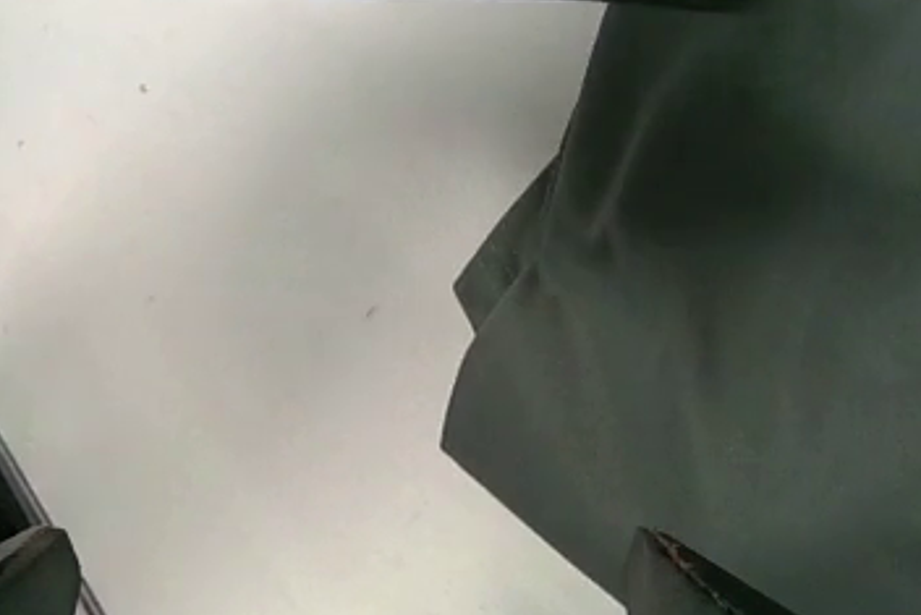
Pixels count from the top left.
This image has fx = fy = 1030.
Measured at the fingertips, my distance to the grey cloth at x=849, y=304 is 17 centimeters.
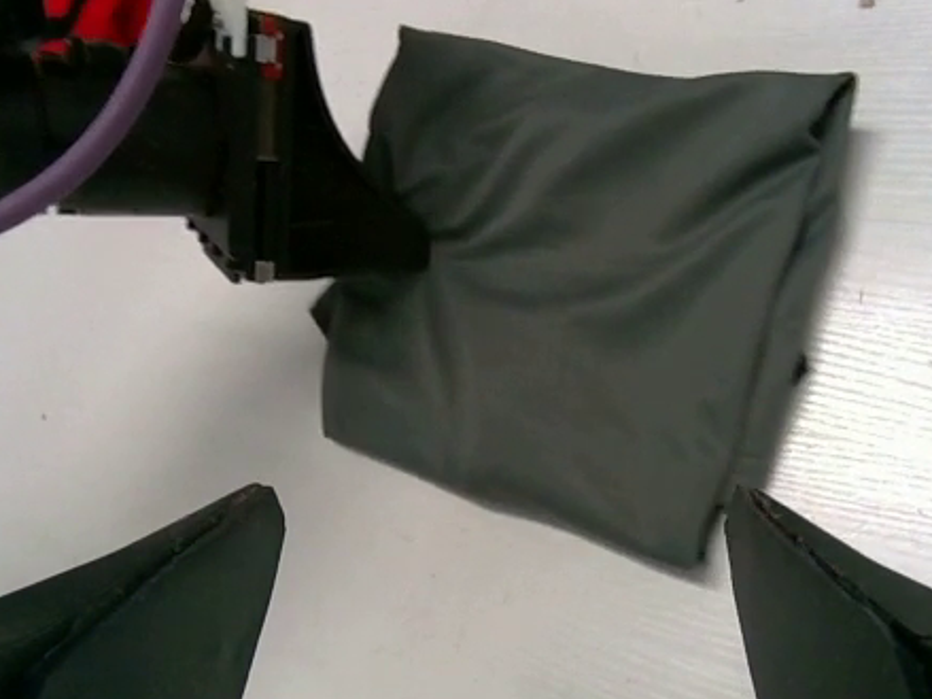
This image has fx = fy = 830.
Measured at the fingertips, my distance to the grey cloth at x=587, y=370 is 22 centimeters.
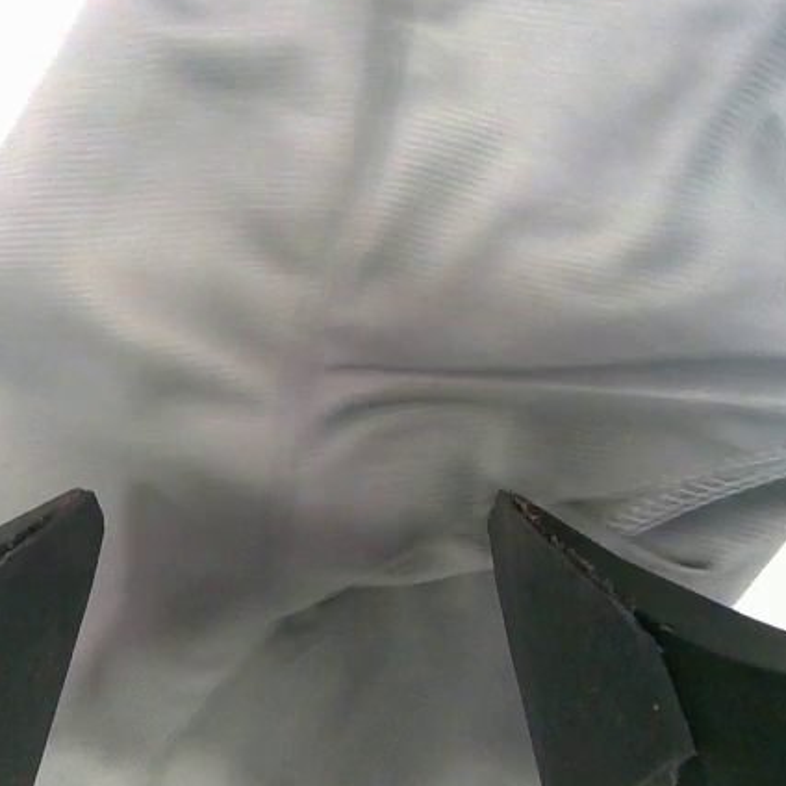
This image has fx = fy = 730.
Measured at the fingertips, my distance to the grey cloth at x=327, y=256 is 5 centimeters.
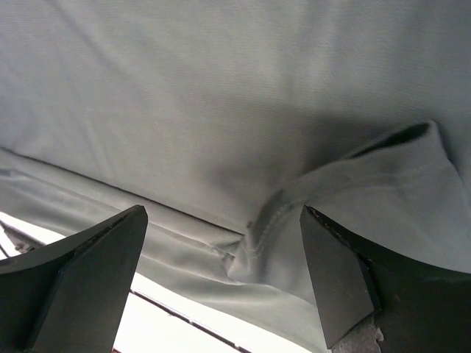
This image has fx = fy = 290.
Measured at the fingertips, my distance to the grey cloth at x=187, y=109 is 7 centimeters.
